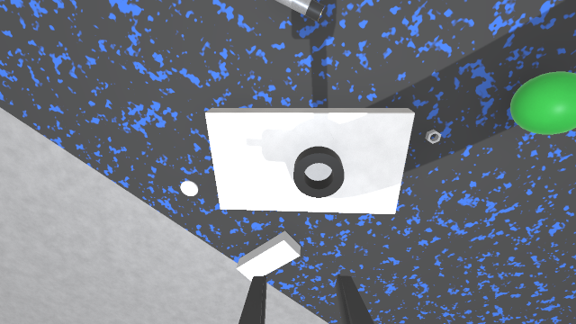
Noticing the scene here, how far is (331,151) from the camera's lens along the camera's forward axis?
10.88 inches

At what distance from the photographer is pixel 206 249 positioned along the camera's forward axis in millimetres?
1314

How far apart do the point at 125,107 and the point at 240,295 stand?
140.7cm

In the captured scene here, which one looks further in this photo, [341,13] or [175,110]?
[175,110]

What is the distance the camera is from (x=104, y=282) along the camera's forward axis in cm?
148.3

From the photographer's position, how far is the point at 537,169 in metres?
0.297

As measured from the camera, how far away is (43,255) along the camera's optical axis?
4.664 ft

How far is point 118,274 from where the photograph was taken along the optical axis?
144.7cm

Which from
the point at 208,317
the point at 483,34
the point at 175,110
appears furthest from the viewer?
the point at 208,317

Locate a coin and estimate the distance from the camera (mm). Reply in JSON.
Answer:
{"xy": [189, 188], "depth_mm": 342}

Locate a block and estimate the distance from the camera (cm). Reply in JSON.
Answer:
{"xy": [269, 256], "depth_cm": 35.7}

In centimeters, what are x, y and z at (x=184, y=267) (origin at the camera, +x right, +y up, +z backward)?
(-55.2, -56.7, -138.3)

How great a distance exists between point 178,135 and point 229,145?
0.071 meters

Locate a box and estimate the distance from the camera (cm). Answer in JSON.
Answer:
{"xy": [283, 134], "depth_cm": 27.9}

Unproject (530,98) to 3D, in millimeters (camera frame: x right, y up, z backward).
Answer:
(217, 57, -230)

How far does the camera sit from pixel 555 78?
22.2 centimetres

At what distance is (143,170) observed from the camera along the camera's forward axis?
0.337 metres

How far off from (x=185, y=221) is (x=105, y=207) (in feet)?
3.760

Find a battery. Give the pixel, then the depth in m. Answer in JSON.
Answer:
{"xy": [305, 7], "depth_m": 0.233}

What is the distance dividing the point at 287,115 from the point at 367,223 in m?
0.187

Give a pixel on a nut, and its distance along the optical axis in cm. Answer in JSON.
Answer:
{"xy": [435, 139], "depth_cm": 28.8}

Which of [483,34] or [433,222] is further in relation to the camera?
[433,222]

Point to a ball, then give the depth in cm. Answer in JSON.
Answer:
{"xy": [546, 103], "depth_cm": 22.1}
